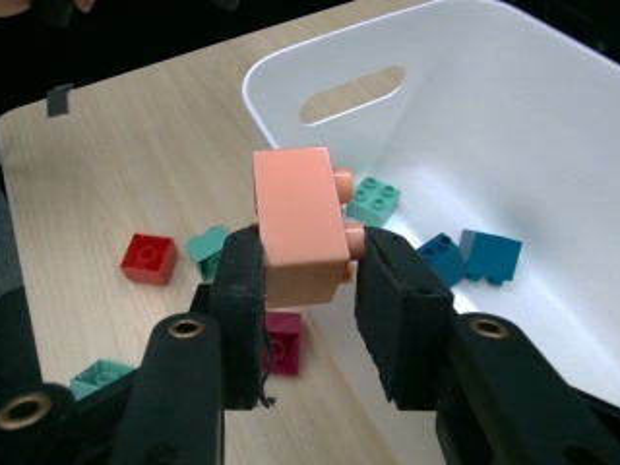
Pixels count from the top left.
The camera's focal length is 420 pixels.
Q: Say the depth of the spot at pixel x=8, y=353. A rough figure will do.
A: 34 centimeters
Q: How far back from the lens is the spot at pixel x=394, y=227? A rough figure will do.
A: 34 centimeters
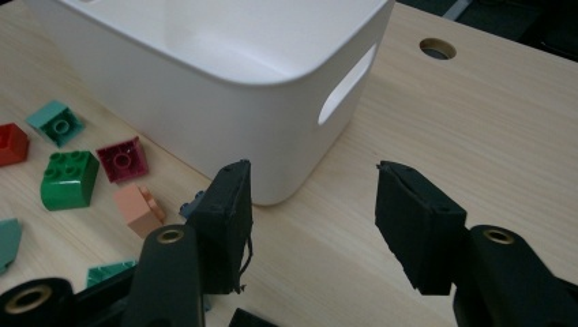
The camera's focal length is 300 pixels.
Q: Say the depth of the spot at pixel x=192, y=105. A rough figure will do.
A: 17 centimeters
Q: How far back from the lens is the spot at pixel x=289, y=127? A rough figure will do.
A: 16 centimeters
